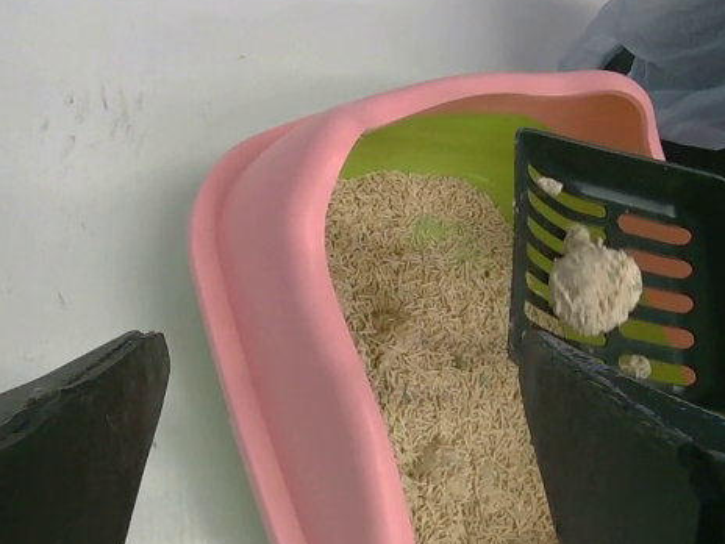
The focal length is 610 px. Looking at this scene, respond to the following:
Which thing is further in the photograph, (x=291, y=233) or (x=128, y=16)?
(x=128, y=16)

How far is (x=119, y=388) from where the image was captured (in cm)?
12.0

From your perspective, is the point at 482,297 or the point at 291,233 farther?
the point at 482,297

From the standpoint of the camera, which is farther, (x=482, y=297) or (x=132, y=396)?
(x=482, y=297)

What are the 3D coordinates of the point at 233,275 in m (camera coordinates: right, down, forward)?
(-0.057, 0.002, 0.269)

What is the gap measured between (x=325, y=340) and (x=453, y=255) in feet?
0.731

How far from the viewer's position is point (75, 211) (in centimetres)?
33.8

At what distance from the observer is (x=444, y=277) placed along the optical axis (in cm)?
42.3

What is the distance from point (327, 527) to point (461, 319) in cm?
20.3

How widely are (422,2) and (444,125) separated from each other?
18.6 centimetres

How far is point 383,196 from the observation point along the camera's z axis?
1.355 ft

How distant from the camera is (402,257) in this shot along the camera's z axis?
16.21 inches

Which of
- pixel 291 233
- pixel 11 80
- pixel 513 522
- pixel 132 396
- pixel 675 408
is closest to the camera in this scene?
pixel 675 408

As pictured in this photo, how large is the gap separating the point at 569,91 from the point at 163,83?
0.244 meters

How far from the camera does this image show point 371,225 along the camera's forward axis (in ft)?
1.325

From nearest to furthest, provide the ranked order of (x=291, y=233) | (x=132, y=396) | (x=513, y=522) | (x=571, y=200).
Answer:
(x=132, y=396) < (x=291, y=233) < (x=571, y=200) < (x=513, y=522)

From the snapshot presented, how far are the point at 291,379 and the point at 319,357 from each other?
23 millimetres

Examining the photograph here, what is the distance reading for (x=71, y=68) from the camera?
36.0 cm

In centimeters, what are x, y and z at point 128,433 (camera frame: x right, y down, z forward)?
(-4.9, 3.4, 12.5)

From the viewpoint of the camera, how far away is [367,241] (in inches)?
15.70

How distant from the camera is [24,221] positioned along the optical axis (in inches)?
12.78

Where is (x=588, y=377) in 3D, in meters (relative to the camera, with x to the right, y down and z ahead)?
(0.040, 0.019, 0.111)

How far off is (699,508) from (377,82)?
0.422 meters
